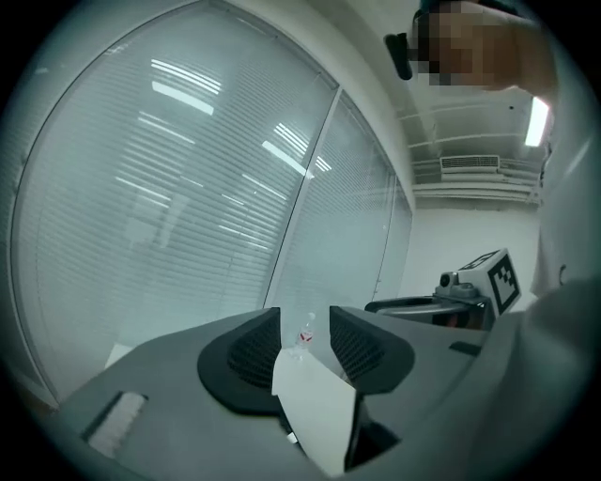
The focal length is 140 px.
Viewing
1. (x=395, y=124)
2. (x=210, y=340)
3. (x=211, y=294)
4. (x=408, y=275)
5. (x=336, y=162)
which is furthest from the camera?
(x=408, y=275)

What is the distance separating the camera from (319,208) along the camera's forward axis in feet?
2.271

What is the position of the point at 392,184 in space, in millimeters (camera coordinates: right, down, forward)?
(1038, -631, 1388)

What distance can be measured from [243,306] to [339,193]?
74.8 cm

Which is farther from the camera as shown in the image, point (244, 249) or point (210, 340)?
point (244, 249)

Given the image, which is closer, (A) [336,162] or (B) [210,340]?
(B) [210,340]

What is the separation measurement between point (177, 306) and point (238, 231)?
328 millimetres

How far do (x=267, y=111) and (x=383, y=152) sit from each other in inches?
50.28

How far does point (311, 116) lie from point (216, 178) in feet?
1.855

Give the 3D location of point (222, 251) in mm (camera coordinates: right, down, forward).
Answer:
(-264, 37, 435)

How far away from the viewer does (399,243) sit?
164.7cm

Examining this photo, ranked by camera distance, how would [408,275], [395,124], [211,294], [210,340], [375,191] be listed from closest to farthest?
1. [210,340]
2. [211,294]
3. [375,191]
4. [395,124]
5. [408,275]

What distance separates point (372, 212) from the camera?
1.067 metres

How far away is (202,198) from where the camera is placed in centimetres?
37.6

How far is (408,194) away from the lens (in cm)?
182.4

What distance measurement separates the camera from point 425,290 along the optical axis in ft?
5.420

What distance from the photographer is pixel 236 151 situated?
41.5 cm

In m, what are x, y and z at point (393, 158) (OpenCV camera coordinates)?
(1.104, -0.980, 1.382)

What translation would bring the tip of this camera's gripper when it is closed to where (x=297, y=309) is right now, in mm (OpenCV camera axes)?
(-30, 295, 556)

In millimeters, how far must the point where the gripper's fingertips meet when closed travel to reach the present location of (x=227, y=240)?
422

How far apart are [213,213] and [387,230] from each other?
146.0 cm

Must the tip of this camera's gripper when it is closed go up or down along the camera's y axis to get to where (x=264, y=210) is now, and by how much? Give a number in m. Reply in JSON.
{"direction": "up", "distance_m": 0.162}

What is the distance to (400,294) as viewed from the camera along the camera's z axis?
1.854m

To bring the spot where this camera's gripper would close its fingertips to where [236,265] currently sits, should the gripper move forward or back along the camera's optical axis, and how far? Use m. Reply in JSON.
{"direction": "forward", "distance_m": 0.359}

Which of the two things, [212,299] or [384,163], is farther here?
[384,163]

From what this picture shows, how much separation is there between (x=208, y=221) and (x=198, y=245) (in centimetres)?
8.2

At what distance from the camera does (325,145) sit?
0.683 m
